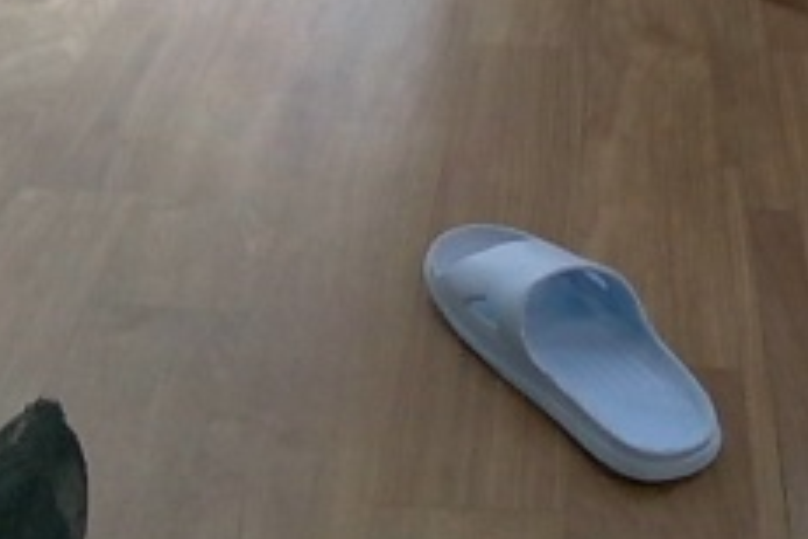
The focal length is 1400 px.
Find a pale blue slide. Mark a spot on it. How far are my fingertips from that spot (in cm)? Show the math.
Where the fingertips would meet: pixel (636, 454), depth ≈ 10.2 cm
Pale blue slide: pixel (557, 323), depth ≈ 82.0 cm
Ahead = object depth − fingertip depth = 82.0 − 10.2 = 71.8 cm
Right of the fingertips ≈ 1.7 cm
Down from the fingertips ≈ 7.5 cm
Total distance = √(ahead² + right² + down²) = √(71.8² + 1.7² + 7.5²) = 72.2 cm
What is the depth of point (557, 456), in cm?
79.4
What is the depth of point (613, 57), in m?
1.194
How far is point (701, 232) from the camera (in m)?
0.973
